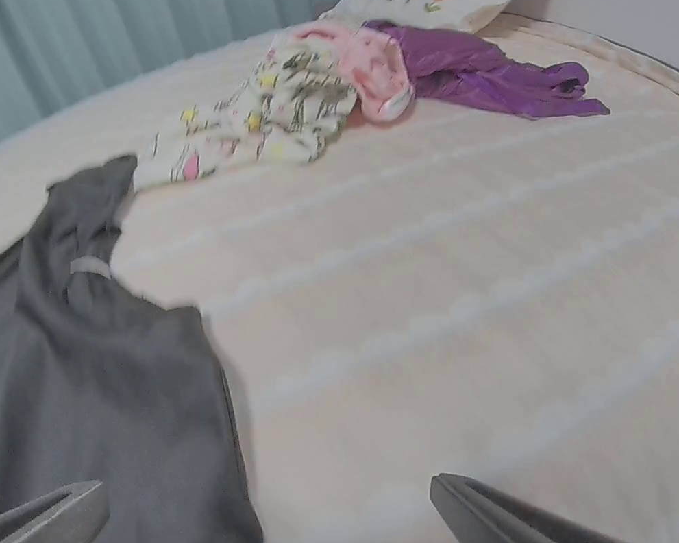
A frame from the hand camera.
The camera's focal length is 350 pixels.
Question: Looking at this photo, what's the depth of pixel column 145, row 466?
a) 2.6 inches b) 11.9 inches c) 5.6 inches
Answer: c

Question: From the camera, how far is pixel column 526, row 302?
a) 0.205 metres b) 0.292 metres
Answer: a

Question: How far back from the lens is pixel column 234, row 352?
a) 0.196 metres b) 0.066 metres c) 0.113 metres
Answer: a

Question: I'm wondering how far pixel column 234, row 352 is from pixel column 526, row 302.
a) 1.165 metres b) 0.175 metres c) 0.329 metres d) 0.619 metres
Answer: b

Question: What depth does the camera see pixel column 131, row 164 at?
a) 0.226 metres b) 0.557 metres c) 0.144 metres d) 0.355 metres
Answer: d

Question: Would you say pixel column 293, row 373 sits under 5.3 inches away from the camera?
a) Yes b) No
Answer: b

